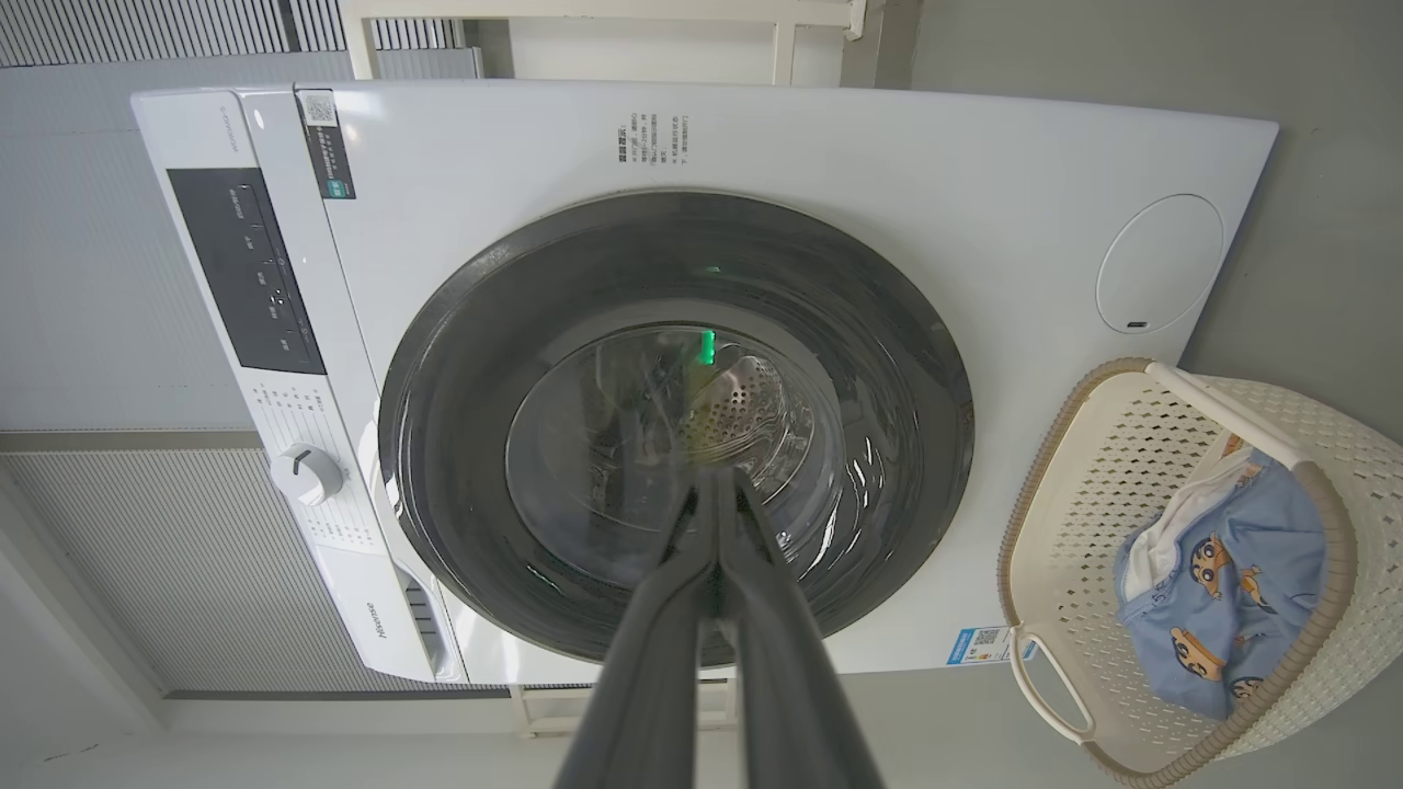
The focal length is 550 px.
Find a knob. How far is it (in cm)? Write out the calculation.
Pixel: (304, 472)
Opposite edges: (284, 451), (329, 496)
Span in the image = √((329 - 284)² + (496 - 451)²) = 64 px
Actual span ≈ 5.1 cm
Depth = focal length × actual span / span in the image = 550 × 5.1 / 64 = 43.8 cm
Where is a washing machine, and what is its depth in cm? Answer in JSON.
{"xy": [567, 288], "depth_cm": 34.8}
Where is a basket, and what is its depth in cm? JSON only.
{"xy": [1147, 420], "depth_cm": 41.2}
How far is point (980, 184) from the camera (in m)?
0.354
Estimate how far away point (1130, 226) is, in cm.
37.4
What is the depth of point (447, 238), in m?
0.357
